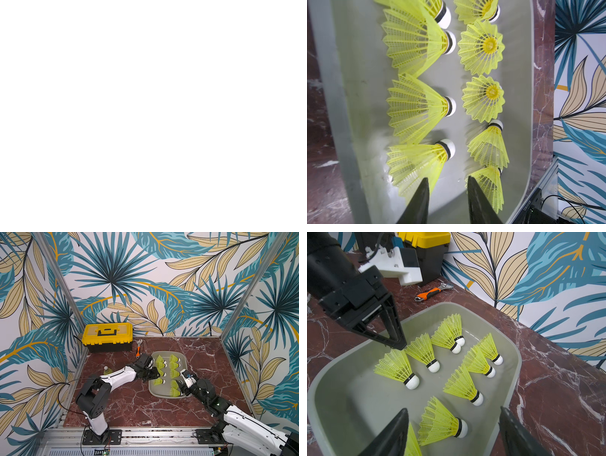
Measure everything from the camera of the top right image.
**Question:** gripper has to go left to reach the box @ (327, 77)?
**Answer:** Yes.

